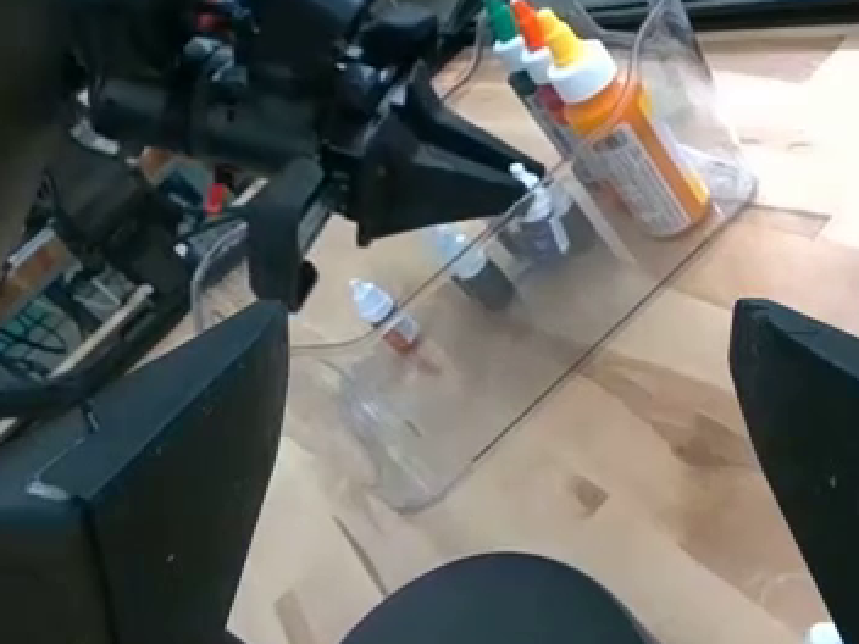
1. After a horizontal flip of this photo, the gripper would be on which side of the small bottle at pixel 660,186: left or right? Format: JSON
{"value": "right"}
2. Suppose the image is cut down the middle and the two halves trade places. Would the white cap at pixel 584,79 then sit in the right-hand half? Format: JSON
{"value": "no"}
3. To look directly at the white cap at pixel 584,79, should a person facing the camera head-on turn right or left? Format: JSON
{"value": "left"}
